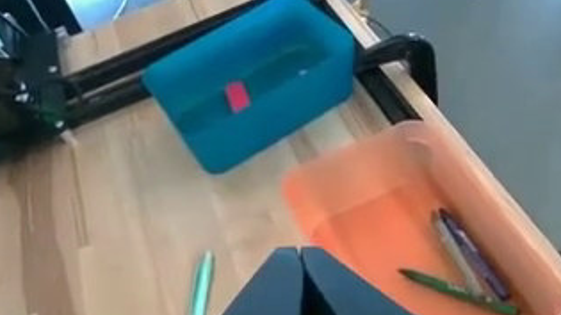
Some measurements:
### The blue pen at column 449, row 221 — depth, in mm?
Approximately 456 mm.

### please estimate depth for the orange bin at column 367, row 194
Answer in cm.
Around 49 cm.

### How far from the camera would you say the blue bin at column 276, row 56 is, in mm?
639 mm from the camera.

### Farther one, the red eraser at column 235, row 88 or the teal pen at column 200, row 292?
Probably the red eraser.

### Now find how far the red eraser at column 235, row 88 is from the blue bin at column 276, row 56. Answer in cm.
It comes to 6 cm.

